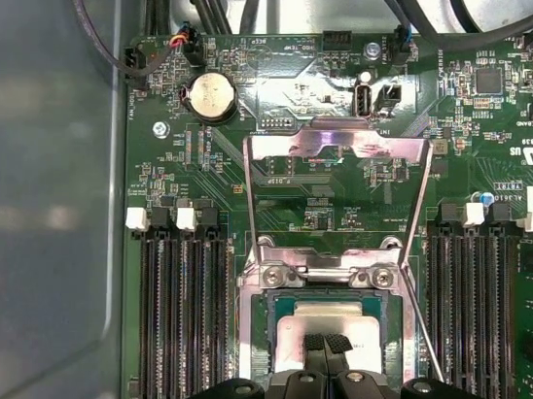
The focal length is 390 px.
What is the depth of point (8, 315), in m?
0.109
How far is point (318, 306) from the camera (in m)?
0.161
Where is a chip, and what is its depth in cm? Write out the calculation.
Position in the image: (487, 76)
Opposite edges: (476, 81), (501, 81)
Size in the image = 501 - 476 = 25 px
Real size ≈ 1.1 cm
Depth = focal length · real size / size in the image = 390 · 1.1 / 25 = 17.2 cm
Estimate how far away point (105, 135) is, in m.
0.161
